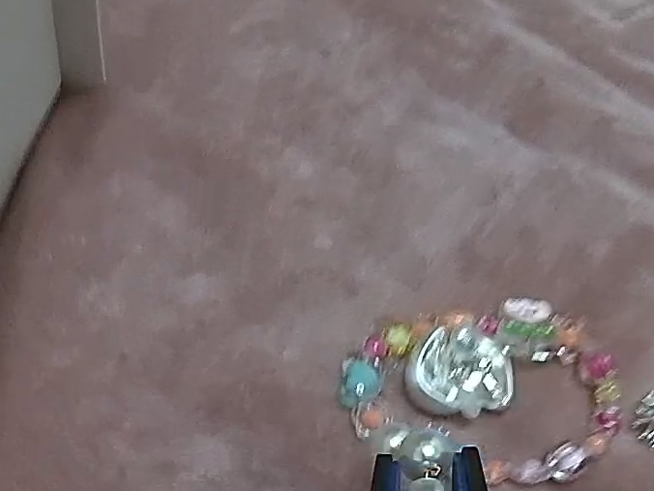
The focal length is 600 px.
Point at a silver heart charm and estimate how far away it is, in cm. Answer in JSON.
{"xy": [455, 373], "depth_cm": 17.2}
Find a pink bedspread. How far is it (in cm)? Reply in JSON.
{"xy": [401, 76], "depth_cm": 24.4}
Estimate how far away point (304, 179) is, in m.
0.199
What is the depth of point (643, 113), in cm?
27.1
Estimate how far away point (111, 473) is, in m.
0.135
